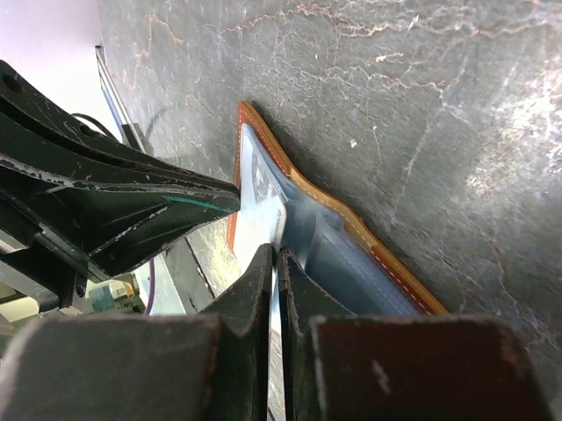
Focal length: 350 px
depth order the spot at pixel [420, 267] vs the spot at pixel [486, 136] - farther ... spot at pixel [420, 267]
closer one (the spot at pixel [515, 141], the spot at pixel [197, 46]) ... spot at pixel [515, 141]
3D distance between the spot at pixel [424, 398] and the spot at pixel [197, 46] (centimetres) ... 22
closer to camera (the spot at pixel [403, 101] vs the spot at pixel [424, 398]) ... spot at pixel [424, 398]
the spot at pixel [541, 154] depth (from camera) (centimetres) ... 7
